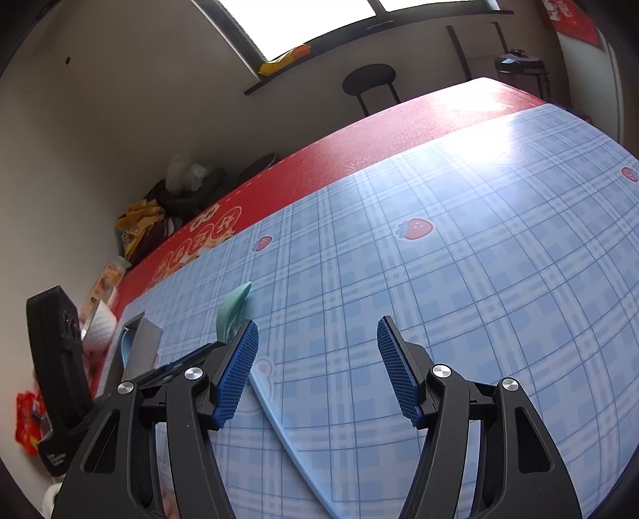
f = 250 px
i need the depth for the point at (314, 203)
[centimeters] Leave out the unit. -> 28.9
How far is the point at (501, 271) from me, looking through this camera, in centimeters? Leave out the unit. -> 12.3
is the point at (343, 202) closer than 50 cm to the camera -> Yes
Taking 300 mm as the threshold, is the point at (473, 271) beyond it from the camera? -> No
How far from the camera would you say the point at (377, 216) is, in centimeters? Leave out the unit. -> 21.7
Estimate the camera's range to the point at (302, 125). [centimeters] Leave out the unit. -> 102.0
